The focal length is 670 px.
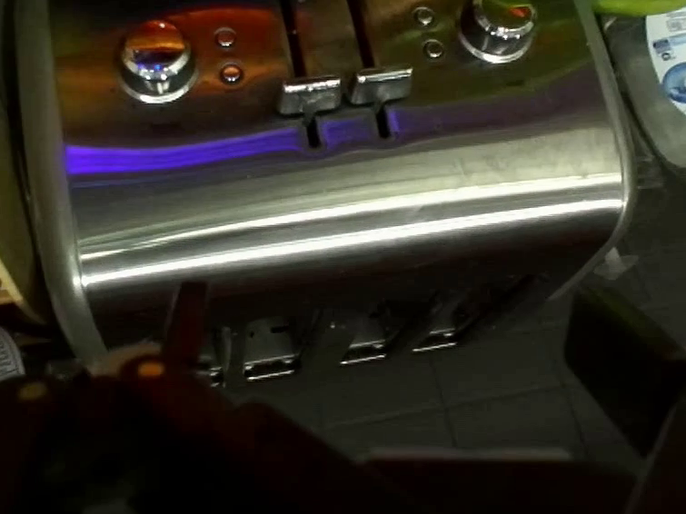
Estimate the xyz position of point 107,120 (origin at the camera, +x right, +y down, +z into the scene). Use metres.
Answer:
(-0.104, -0.060, 0.283)

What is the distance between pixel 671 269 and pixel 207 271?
0.464 m

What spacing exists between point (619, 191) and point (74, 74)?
261 mm

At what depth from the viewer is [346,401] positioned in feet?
1.705

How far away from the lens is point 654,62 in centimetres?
46.1

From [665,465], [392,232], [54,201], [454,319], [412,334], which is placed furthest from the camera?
[454,319]

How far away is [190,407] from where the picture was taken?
10.1 cm

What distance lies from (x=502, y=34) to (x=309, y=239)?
13.5 cm

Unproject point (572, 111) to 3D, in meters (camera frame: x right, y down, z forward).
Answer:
(0.110, -0.071, 0.334)

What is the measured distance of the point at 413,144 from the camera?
0.312 m

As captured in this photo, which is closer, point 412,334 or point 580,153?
point 580,153

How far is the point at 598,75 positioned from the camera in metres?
0.341

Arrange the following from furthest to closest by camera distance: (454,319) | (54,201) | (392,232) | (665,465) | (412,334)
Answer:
1. (454,319)
2. (412,334)
3. (392,232)
4. (54,201)
5. (665,465)

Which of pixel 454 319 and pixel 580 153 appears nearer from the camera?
pixel 580 153

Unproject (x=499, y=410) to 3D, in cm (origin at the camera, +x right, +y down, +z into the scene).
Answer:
(11.9, 11.8, 53.6)

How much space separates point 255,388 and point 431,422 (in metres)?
0.137

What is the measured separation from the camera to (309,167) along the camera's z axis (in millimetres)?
299

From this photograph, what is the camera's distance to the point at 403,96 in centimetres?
31.0

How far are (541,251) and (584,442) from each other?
25.3 cm

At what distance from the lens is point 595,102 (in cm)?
33.8

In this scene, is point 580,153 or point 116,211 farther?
point 580,153

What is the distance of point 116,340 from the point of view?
30.7 centimetres

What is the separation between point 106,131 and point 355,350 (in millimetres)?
253
